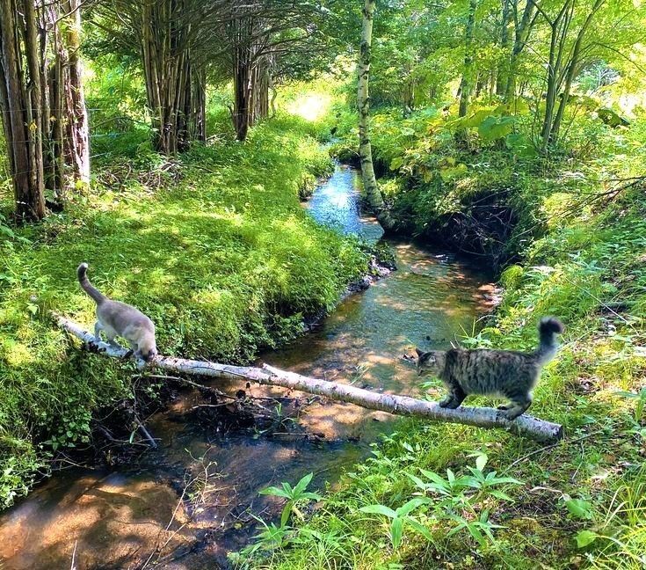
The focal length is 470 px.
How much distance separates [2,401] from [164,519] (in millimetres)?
1771

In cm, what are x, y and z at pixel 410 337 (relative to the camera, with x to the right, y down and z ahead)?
(135, 81, 727)

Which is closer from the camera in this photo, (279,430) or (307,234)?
(279,430)

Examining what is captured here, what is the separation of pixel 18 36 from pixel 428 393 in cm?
674

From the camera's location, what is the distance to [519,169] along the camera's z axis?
1107cm

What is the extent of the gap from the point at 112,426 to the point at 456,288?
6.60 m

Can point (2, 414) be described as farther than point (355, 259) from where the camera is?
No

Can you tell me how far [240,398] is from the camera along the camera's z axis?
5.40 meters

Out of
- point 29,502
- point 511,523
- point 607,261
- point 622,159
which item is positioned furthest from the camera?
point 622,159

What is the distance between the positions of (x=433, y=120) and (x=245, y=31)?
21.6 feet

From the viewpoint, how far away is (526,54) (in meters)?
11.0

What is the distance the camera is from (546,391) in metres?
3.90

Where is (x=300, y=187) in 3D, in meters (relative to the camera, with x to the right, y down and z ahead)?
(-0.71, -3.02, 14.61)

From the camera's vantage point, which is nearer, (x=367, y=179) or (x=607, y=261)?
(x=607, y=261)

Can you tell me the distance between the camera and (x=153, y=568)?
358 cm

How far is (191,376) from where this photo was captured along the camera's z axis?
595cm

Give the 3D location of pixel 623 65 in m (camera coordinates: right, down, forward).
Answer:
(6.86, -5.00, 10.71)

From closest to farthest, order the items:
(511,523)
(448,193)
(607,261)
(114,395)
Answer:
(511,523)
(114,395)
(607,261)
(448,193)

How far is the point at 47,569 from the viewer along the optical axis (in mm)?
3486

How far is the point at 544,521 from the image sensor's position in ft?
9.07

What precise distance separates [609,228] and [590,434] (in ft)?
16.3

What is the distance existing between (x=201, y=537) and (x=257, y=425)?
1.50 meters

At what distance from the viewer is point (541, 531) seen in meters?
2.70
